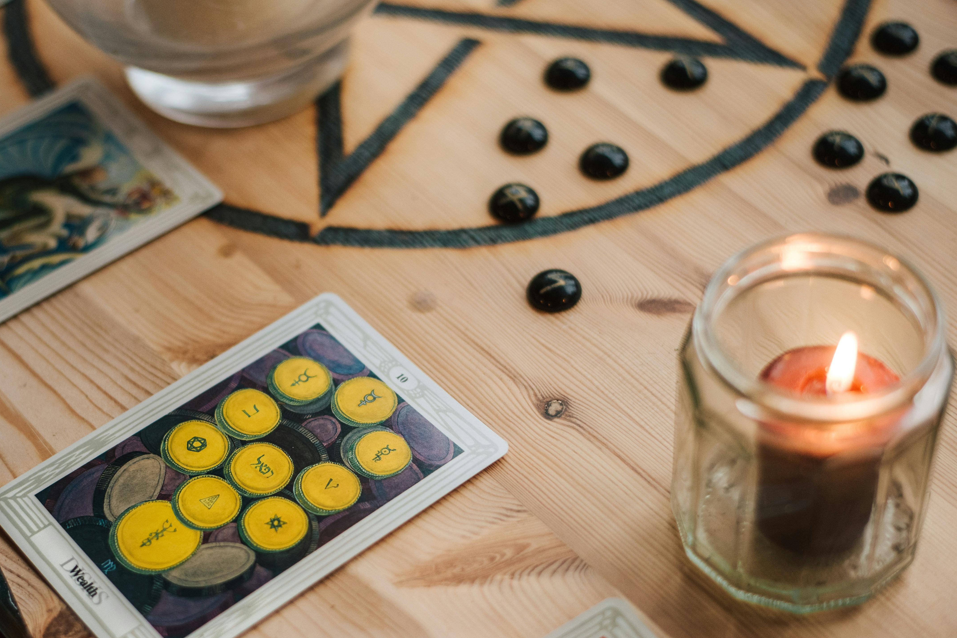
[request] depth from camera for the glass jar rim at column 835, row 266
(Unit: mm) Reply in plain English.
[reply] The glass jar rim at column 835, row 266 is at a depth of 345 millimetres.
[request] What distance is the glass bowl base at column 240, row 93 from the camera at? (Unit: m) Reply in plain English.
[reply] Seen from the camera, the glass bowl base at column 240, row 93 lies at a depth of 0.467 metres.
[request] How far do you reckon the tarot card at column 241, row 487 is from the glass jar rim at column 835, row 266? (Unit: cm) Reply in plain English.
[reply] Taking depth into account, the tarot card at column 241, row 487 and the glass jar rim at column 835, row 266 are 15.9 centimetres apart.
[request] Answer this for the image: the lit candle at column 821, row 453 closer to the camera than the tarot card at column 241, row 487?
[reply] Yes
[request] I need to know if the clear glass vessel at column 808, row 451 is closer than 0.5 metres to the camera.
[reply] Yes
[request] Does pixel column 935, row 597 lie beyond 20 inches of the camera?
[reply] No
